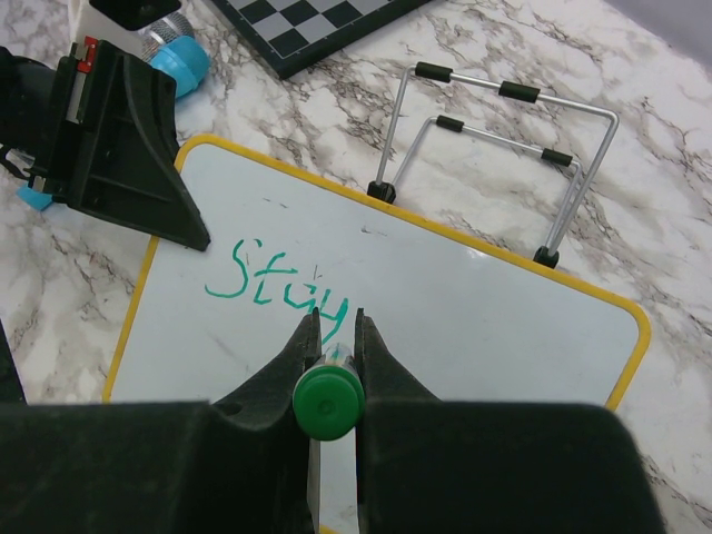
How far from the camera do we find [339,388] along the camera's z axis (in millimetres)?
68

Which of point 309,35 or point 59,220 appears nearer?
point 59,220

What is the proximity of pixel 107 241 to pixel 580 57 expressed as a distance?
0.518 m

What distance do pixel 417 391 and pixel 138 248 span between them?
0.387 meters

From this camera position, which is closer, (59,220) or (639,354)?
(639,354)

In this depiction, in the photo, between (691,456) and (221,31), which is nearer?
(691,456)

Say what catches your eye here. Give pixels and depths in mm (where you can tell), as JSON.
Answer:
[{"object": "green marker", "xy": [328, 402], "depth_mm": 69}, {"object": "wire stand", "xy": [522, 90]}]

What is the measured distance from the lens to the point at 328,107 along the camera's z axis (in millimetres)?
459

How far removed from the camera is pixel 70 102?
0.822 feet

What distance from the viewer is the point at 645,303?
344 mm

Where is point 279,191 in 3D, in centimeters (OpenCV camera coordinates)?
(-4.9, -4.8, 27.0)

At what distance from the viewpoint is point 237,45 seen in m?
0.512

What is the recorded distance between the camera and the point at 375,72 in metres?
0.475

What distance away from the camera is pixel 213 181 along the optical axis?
0.907 ft

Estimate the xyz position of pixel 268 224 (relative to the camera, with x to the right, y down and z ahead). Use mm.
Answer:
(-56, -28, 272)

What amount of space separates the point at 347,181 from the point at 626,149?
26.6 centimetres

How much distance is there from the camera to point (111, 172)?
27.1 cm

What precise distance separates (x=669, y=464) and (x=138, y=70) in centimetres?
42.9
